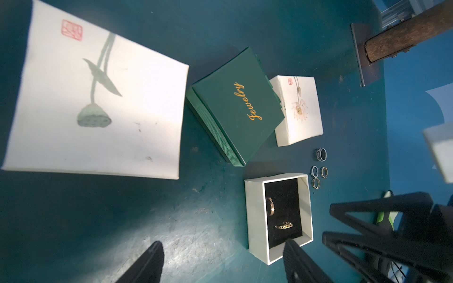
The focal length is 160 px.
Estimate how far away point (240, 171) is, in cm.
19.3
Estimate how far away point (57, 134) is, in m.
0.086
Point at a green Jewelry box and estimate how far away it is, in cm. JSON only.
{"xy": [233, 100], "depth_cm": 15.1}
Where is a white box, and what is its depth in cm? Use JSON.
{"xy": [301, 126], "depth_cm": 22.2}
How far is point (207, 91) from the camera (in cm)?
13.8
